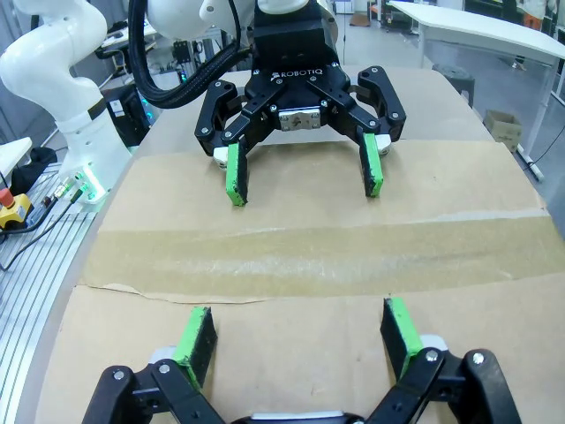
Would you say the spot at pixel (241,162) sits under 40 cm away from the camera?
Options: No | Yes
Yes
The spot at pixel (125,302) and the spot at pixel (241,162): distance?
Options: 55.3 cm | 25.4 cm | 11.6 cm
11.6 cm
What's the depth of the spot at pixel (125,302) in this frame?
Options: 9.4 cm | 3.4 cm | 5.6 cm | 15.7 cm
15.7 cm
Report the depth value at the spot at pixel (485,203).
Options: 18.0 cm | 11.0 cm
18.0 cm
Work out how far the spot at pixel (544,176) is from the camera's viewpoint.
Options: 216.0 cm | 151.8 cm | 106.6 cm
151.8 cm
